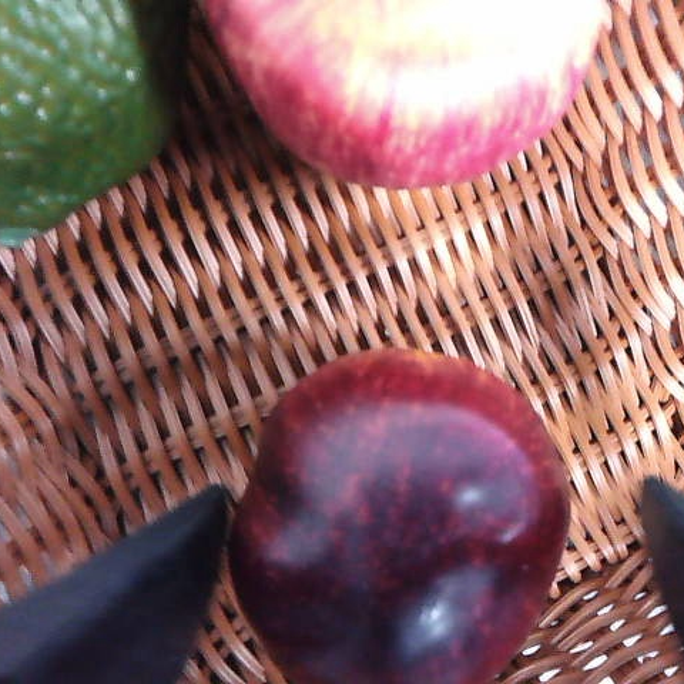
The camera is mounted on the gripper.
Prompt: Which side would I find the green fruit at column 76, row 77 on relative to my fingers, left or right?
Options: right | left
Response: left

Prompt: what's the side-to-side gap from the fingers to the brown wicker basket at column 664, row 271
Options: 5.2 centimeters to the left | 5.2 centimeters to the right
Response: 5.2 centimeters to the right

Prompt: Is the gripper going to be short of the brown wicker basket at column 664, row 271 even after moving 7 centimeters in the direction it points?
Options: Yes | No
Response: No

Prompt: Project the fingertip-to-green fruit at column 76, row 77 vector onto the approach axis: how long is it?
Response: 0.8 centimeters.

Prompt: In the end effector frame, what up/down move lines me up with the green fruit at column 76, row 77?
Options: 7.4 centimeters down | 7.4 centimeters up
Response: 7.4 centimeters up

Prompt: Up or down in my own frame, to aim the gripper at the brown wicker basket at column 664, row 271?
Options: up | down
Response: up

